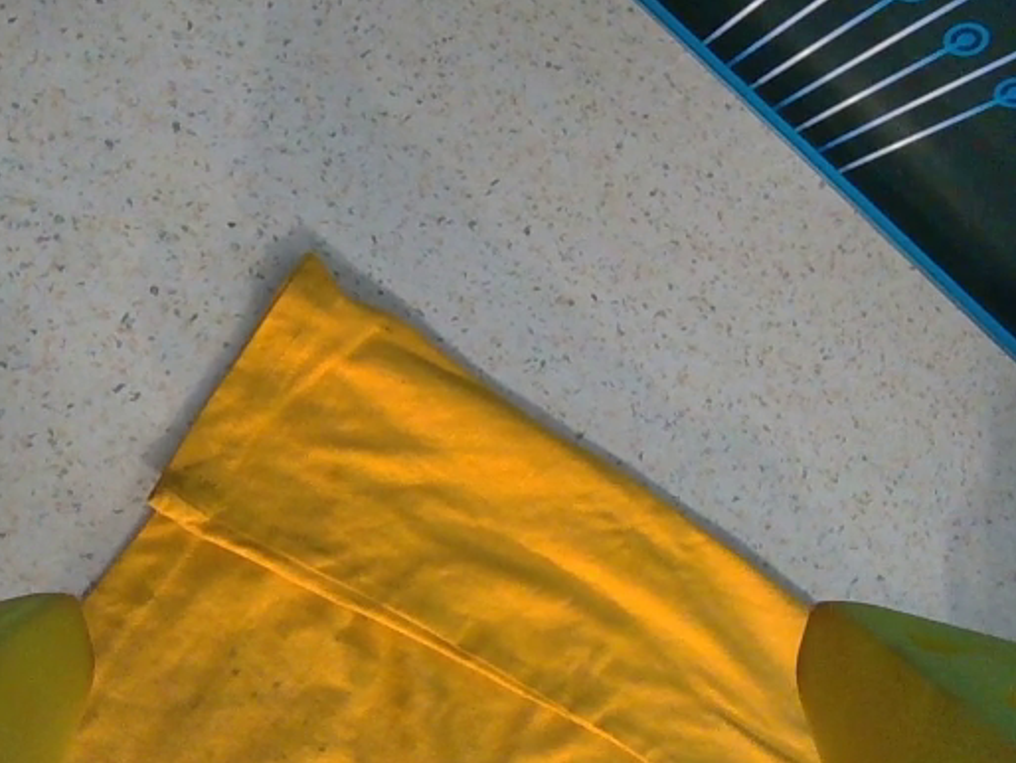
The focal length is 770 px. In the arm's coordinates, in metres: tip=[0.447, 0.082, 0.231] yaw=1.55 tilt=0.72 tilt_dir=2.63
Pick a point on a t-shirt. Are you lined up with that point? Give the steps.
T-shirt: pixel (394, 560)
Spot straight below the gripper: (230, 530)
Gap right in the image ≈ 0.065 m
Gap up in the image ≈ -0.013 m
Image right, in the arm's axes = (cos(yaw), sin(yaw)) = (cos(1.55), sin(1.55)) = (0.021, 1.000)
Image up, in the arm's axes = (-sin(yaw), cos(yaw)) = (-1.000, 0.021)
Move = gap right × image right + gap up × image up = 0.065 × (0.021, 1.000) + (-0.013) × (-1.000, 0.021) = (0.014, 0.065) m
New position = tip + move = (0.447, 0.082) + (0.014, 0.065) = (0.461, 0.147) m
Length of the move = √(0.014² + 0.065²) = 0.066 m
Lined up (within 0.02 m)? 0.066 ≥ 0.02, so no
